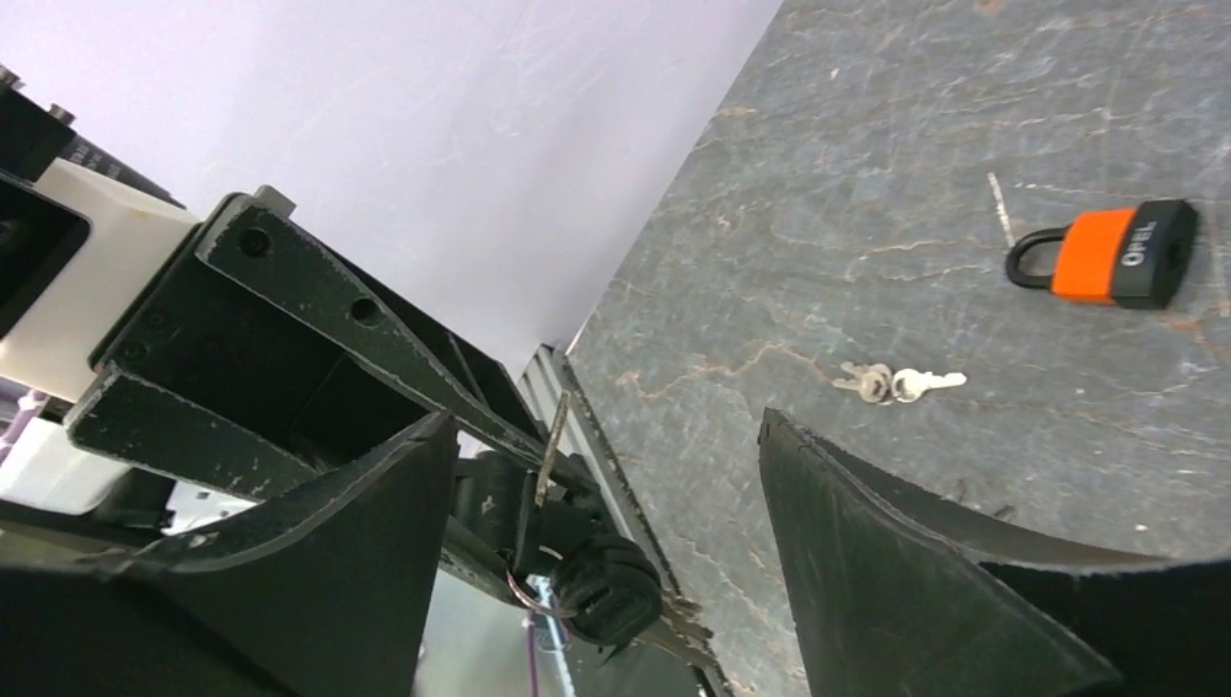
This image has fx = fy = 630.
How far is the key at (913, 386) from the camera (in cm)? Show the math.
Actual size: about 3.3 cm
Edges: (892, 386), (953, 386)
Size in pixels = 953 - 892 = 61 px
Depth = focal length * actual size / size in pixels = 630 * 3.3 / 61 = 34.1 cm
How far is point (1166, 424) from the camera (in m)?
0.255
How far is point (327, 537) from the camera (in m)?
0.083
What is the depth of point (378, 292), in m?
0.197
